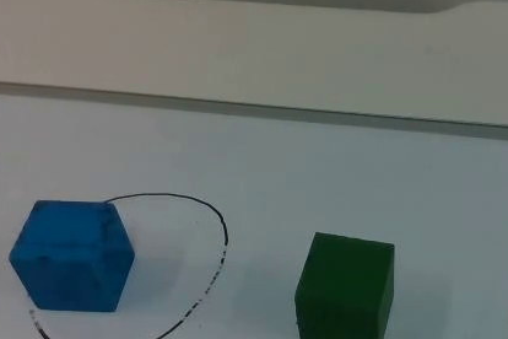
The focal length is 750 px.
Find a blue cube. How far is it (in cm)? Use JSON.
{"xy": [74, 257], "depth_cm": 42.9}
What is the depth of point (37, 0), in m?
0.729
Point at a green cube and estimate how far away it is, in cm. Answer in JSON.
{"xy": [346, 294], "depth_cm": 40.5}
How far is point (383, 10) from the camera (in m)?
0.759
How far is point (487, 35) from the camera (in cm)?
66.6
